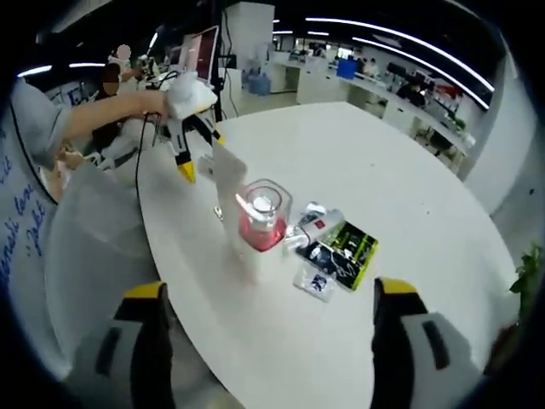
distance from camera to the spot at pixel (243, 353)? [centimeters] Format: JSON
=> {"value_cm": 17.6}
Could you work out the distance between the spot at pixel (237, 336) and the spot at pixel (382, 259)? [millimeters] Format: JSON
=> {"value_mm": 277}
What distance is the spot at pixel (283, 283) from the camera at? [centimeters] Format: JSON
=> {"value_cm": 24.9}
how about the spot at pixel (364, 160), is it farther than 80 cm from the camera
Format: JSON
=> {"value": false}
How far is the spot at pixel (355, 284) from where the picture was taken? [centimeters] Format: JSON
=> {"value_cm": 24.3}
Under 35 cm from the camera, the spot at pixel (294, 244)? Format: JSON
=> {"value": true}
